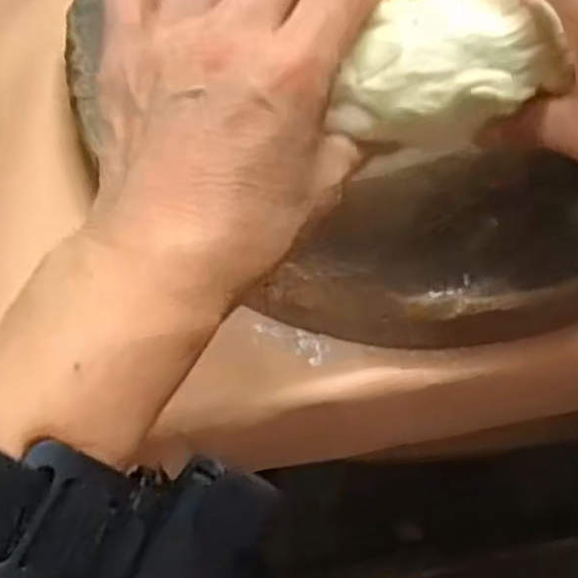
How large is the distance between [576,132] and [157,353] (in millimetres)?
158

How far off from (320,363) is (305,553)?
0.704 metres

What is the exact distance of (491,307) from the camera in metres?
0.332

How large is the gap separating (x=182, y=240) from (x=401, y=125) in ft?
0.293

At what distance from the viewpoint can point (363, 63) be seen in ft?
0.855

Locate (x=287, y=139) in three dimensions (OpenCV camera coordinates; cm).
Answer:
(0.0, -4.4, 23.3)

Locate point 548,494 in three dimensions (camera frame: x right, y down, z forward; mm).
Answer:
(321, 252, 953)

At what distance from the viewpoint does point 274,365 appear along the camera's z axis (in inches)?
14.55

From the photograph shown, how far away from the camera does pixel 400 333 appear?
34.5 centimetres

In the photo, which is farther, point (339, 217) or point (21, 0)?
point (21, 0)

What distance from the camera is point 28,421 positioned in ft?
0.697

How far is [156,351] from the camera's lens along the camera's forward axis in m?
0.227

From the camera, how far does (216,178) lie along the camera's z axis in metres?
0.232

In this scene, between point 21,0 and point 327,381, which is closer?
point 327,381

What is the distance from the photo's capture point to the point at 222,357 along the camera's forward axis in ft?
1.229

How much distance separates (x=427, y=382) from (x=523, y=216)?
87mm

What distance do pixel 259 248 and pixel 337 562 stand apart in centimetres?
84.4

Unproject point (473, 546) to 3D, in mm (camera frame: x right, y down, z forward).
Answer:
(232, 319, 981)

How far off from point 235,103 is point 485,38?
0.295 ft

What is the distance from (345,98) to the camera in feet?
0.866
